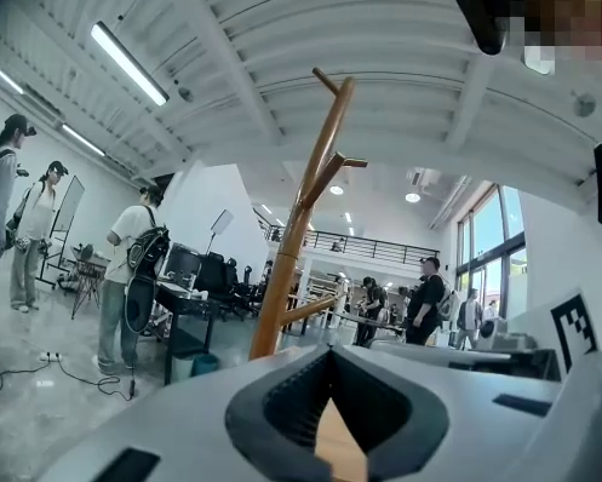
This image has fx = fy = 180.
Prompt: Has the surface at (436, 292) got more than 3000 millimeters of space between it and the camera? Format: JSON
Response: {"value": false}

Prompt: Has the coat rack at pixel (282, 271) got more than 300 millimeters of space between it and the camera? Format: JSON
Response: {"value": false}

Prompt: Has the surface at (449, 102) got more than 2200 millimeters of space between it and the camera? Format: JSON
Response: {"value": false}

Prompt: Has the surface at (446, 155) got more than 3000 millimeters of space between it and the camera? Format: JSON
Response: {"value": false}

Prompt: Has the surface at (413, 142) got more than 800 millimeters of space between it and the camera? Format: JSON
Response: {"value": true}

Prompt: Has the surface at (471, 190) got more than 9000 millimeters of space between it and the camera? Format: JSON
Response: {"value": false}

